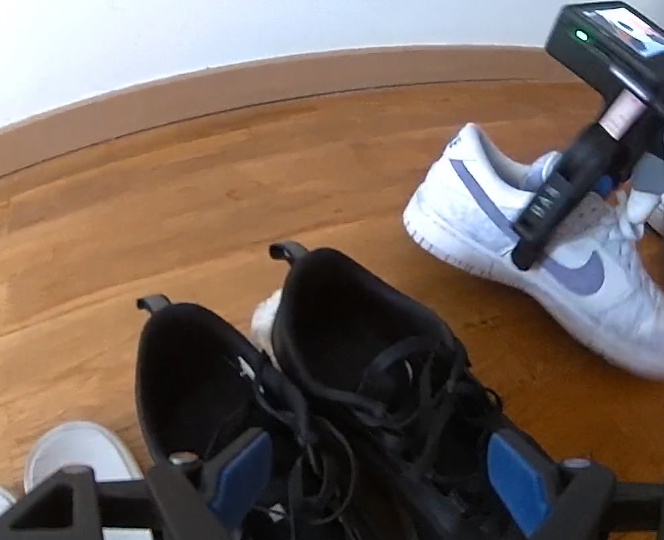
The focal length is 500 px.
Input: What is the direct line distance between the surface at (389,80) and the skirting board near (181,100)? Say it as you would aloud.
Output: two hundred eighty-three millimetres
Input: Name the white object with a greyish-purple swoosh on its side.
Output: a sneaker
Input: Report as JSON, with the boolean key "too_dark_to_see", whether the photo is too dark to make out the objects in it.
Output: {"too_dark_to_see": false}
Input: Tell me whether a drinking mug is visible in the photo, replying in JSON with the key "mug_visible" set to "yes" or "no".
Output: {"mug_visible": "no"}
